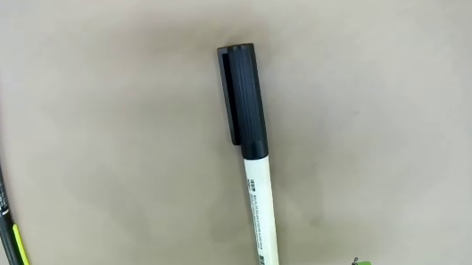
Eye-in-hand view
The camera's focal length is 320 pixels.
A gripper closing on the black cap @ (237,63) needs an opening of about 1.6 centimeters.
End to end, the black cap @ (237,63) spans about 5.1 centimeters.
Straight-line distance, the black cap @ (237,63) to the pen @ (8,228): 16.8 centimeters.
